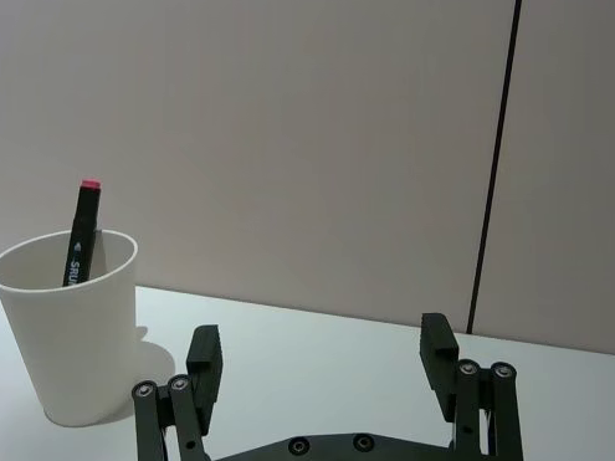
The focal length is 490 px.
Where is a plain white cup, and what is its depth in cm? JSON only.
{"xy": [76, 329], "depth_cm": 29.7}
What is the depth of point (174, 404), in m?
0.133
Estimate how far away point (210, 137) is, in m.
0.422
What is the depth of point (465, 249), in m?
0.402
